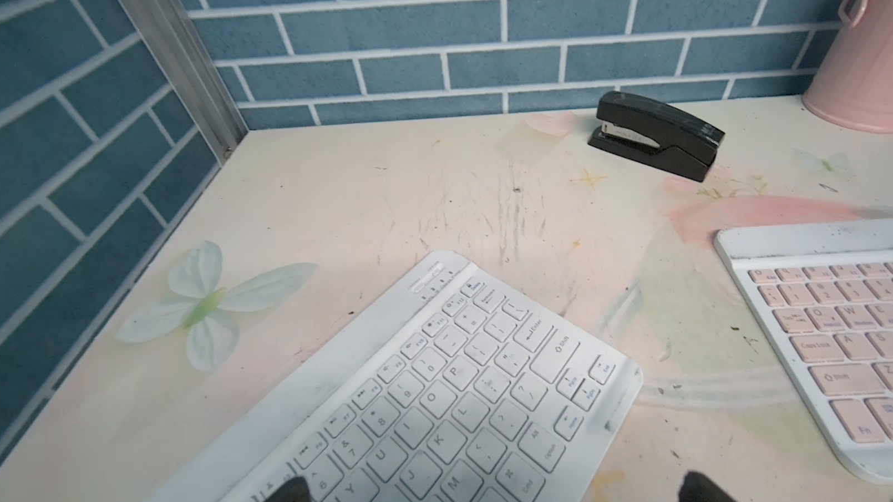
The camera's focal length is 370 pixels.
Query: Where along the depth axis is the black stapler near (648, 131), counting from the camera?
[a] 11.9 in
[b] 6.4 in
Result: [a] 11.9 in
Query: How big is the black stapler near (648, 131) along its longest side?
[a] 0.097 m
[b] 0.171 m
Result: [a] 0.097 m
